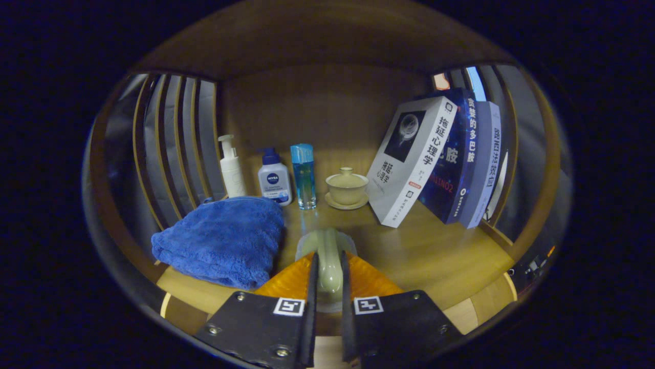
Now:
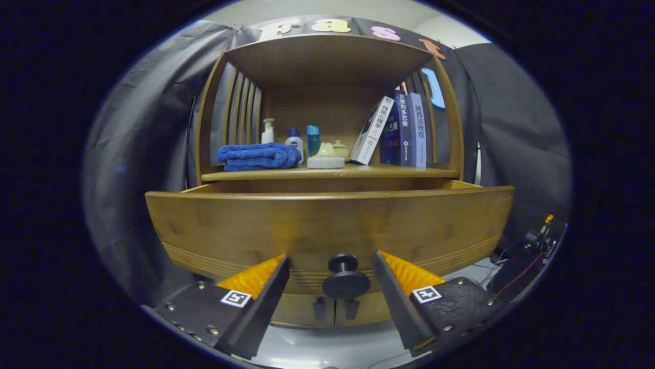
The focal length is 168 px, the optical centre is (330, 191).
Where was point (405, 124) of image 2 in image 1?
[471, 158]
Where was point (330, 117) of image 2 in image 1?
[331, 118]
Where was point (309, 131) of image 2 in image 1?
[296, 157]
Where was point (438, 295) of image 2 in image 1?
on the gripper
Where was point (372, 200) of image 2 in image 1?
out of view
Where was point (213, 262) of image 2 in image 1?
out of view
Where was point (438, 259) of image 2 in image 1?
out of view
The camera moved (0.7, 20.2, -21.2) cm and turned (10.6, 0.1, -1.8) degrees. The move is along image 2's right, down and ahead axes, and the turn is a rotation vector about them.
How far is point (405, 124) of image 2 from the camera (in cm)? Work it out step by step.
Same point in image 1: (471, 158)
Lens distortion: too large to triangulate
Depth ≈ 40.6 cm
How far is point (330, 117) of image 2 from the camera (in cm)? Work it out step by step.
Same point in image 1: (331, 118)
Lens distortion: too large to triangulate
Depth ≈ 57.9 cm
